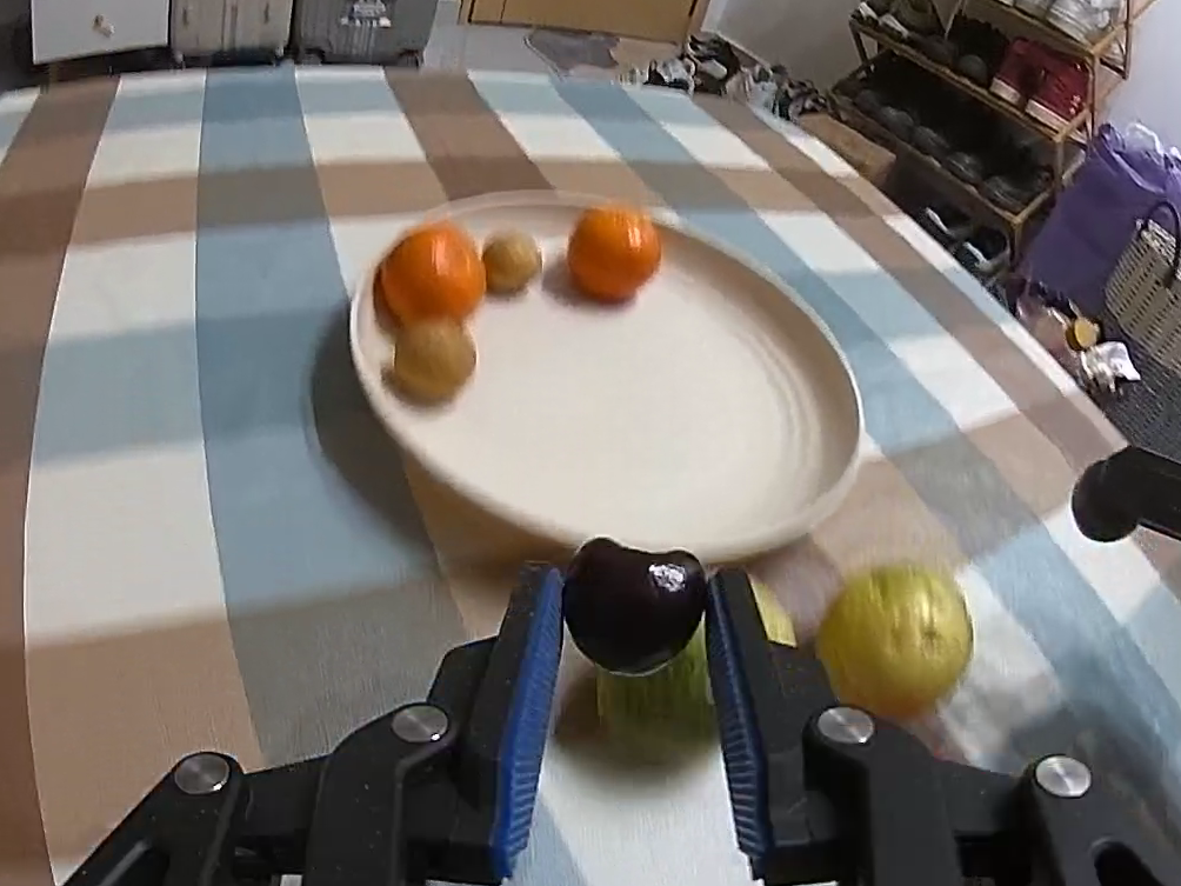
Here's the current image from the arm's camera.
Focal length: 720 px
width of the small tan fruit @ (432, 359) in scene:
3.1 cm
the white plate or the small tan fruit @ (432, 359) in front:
the small tan fruit
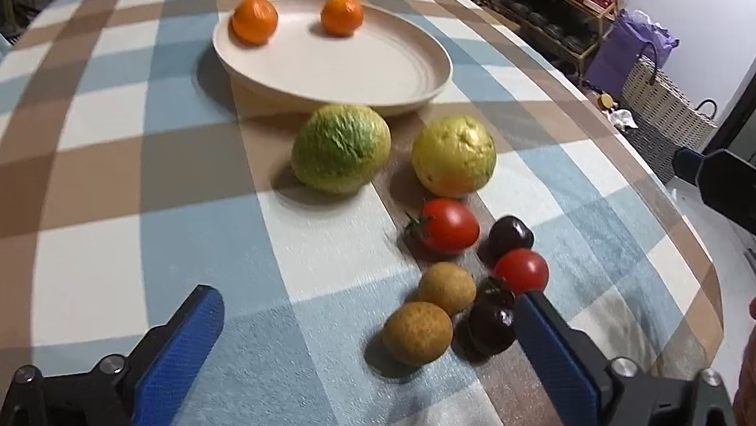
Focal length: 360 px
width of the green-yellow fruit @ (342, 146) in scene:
5.5 cm
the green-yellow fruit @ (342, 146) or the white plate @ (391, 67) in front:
the green-yellow fruit
